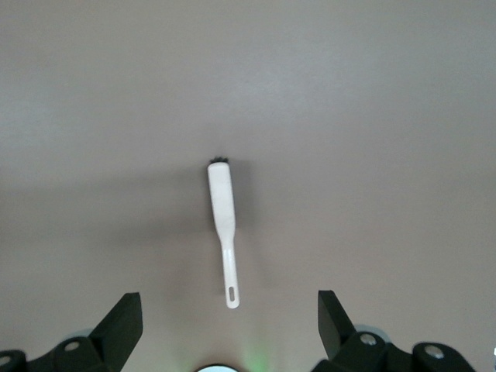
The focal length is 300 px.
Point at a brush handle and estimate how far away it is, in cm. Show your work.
Location: (228, 249)
Edges: (227, 243), (233, 308)
Span in pixels = sqrt((233 - 227)^2 + (308 - 243)^2) = 65 px
True span ≈ 12.4 cm
Distance from the camera = focal length * true span / span in pixels = 300 * 12.4 / 65 = 57.2 cm
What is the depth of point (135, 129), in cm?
56.9
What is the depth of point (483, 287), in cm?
66.9
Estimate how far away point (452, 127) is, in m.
0.586
